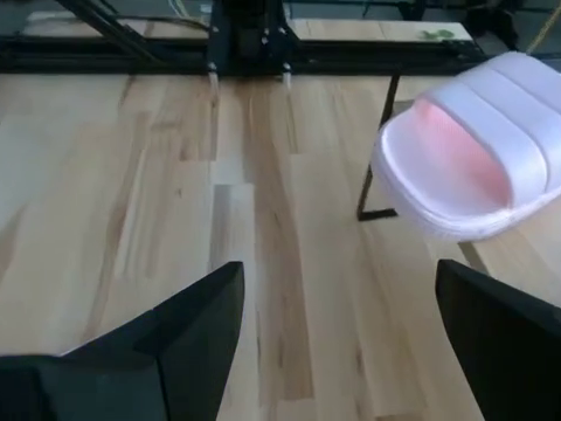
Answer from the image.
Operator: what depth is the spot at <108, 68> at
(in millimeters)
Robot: 559
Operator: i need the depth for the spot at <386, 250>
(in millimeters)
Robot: 381
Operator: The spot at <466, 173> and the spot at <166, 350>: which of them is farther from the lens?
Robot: spot at <466, 173>
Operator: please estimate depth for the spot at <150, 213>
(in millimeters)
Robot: 406
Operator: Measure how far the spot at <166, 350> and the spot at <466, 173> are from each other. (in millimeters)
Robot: 220
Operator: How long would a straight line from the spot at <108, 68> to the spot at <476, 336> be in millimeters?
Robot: 605
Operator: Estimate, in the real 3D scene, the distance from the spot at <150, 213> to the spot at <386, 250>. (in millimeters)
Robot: 249
